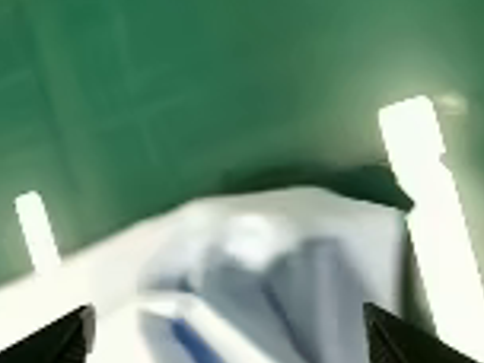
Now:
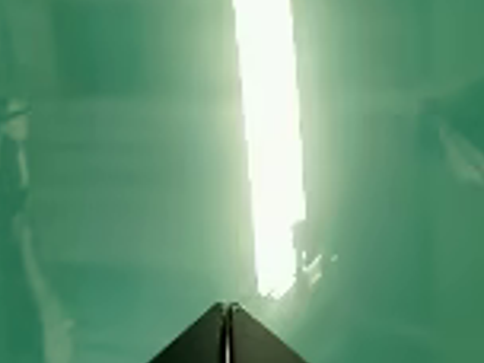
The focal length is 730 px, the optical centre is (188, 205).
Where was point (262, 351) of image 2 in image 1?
on the gripper
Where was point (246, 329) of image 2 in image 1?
on the gripper
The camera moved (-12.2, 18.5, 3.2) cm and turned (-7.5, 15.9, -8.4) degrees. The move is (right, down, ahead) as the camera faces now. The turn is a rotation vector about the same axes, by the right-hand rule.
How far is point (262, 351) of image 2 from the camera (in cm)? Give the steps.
In image 1: it moves with the camera, so can't triangulate
Depth by eye ≈ 16.1 cm
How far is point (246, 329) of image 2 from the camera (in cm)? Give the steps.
In image 1: it moves with the camera, so can't triangulate
Depth by eye ≈ 17.6 cm
